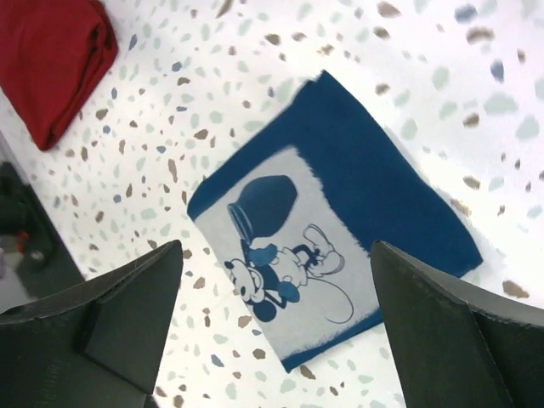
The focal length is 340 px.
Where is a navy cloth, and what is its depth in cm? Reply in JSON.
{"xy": [376, 199], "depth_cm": 29.4}
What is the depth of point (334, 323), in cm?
31.5
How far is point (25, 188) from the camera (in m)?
0.55
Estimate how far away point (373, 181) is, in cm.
29.5
